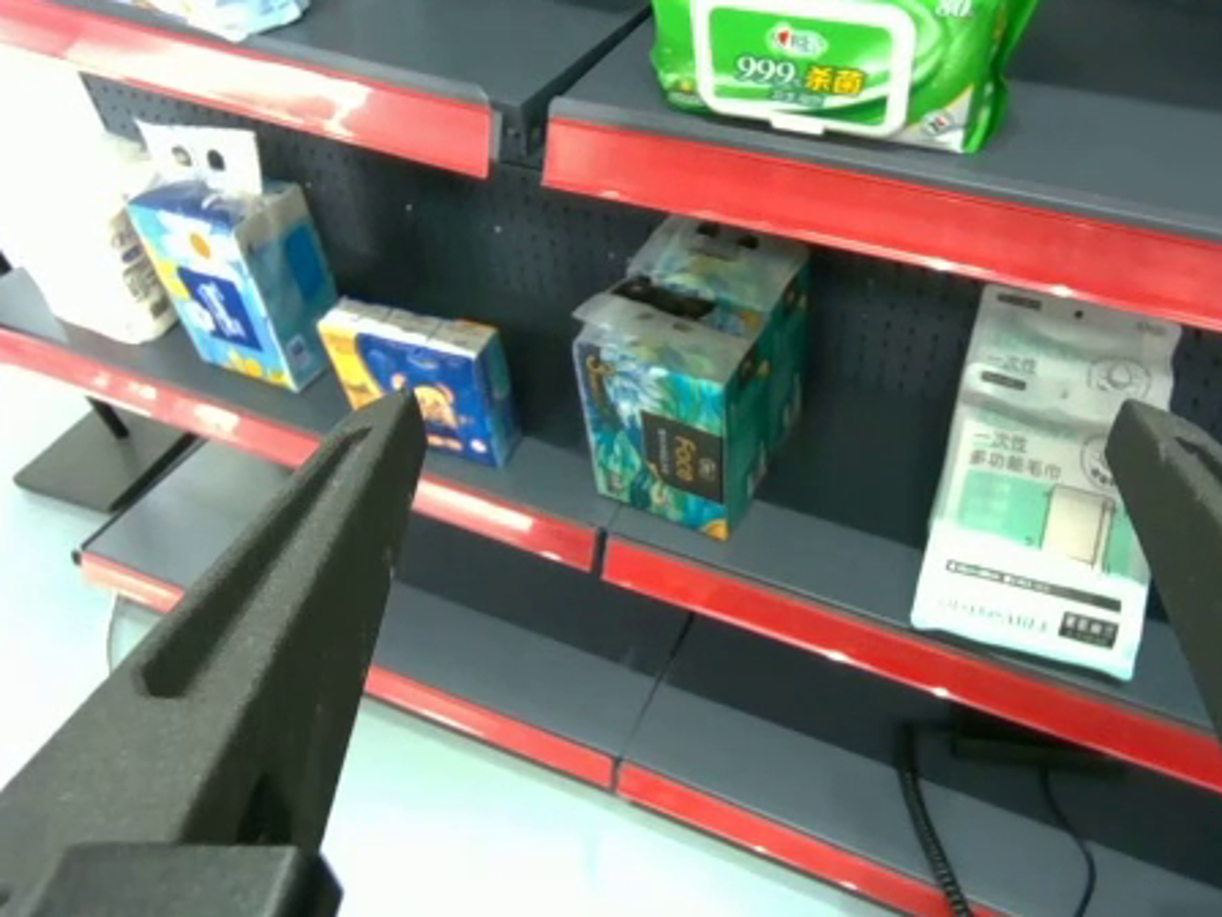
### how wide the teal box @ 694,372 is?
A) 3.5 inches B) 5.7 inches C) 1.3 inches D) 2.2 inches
B) 5.7 inches

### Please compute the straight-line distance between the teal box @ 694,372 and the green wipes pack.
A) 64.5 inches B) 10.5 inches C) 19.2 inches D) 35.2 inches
B) 10.5 inches

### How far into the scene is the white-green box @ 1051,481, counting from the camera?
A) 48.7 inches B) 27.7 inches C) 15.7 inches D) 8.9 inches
B) 27.7 inches

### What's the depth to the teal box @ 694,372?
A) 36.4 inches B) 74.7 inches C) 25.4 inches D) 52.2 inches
C) 25.4 inches

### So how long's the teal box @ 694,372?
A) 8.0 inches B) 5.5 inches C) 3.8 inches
A) 8.0 inches

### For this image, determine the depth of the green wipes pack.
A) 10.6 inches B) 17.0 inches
B) 17.0 inches

